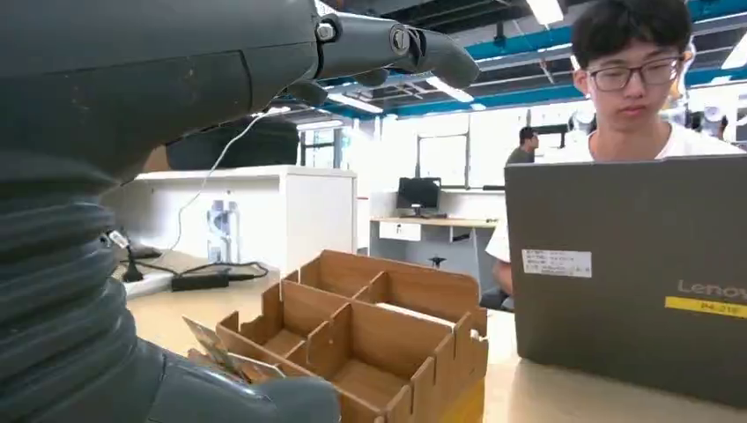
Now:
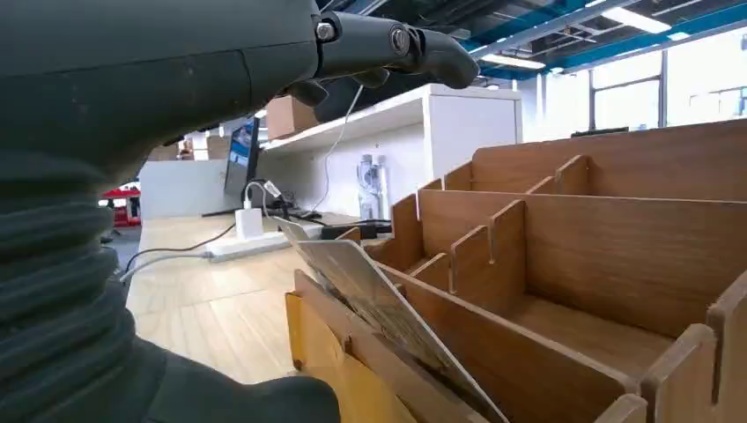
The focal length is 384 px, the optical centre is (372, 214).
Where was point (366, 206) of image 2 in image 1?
[215, 249]
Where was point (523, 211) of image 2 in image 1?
[350, 310]
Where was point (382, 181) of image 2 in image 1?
[232, 227]
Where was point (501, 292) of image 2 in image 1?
[336, 359]
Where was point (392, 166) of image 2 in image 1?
[242, 211]
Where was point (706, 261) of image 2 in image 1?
[426, 346]
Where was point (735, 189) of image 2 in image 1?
[446, 303]
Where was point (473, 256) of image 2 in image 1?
[320, 341]
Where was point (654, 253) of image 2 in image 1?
[408, 340]
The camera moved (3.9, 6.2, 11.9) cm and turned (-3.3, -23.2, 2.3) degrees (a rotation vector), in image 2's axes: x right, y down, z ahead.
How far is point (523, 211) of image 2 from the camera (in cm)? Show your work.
Same point in image 1: (350, 310)
Lens distortion: small
With the camera's turn undone = (350, 310) rotated by (3.3, 23.2, -2.3) degrees = (514, 289)
Shift in y = 289 - 211 = 78 px
Pixels from centre = 289 - 214 = 75 px
Depth = (focal length × move down - pixels from centre × move ahead) / shift = (384 × 6.2 - 75 × 11.9) / 78 = (2380.8 - 892.5) / 78 = 1488.3 / 78 = 19.1 cm
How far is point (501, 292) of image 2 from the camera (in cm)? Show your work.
Same point in image 1: (336, 359)
Lens distortion: small
With the camera's turn undone = (336, 359) rotated by (3.3, 23.2, -2.3) degrees = (500, 338)
Shift in y = 338 - 292 = 46 px
Pixels from centre = 338 - 214 = 124 px
Depth = (focal length × move down - pixels from centre × move ahead) / shift = (384 × 6.2 - 124 × 11.9) / 46 = (2380.8 - 1475.6) / 46 = 905.2 / 46 = 19.7 cm
